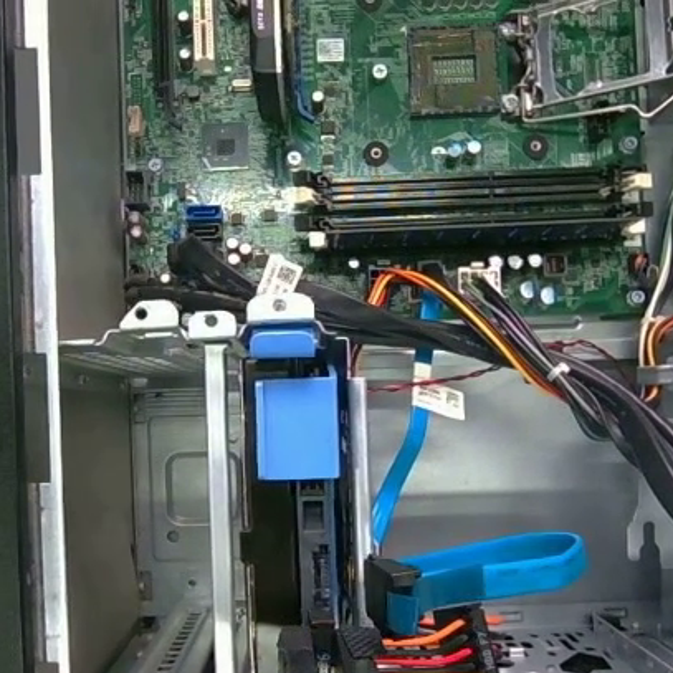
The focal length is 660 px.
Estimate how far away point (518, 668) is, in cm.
27.3
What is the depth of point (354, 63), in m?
0.31
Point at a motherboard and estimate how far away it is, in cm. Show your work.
Location: (351, 139)
Edges: (128, 158), (642, 158)
Span in pixels = 642 − 128 = 514 px
True span ≈ 24.5 cm
Depth = focal length × true span ÷ span in pixels = 660 × 24.5 ÷ 514 = 31.5 cm
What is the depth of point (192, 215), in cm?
30.9
